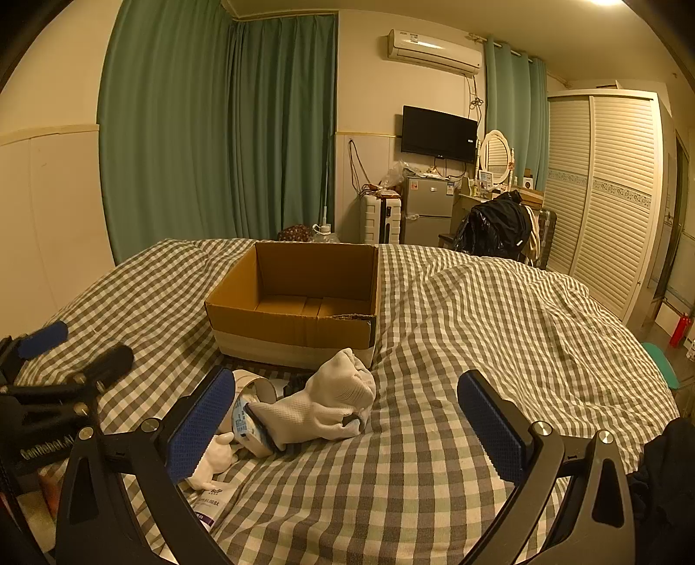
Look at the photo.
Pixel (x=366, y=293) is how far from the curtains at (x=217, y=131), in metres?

Roughly 2.060 m

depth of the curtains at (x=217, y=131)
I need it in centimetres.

Roughly 168.7 cm

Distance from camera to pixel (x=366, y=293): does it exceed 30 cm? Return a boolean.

True

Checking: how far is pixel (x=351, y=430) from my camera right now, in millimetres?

Roughly 209 mm

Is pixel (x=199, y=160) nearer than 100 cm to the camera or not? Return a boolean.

False

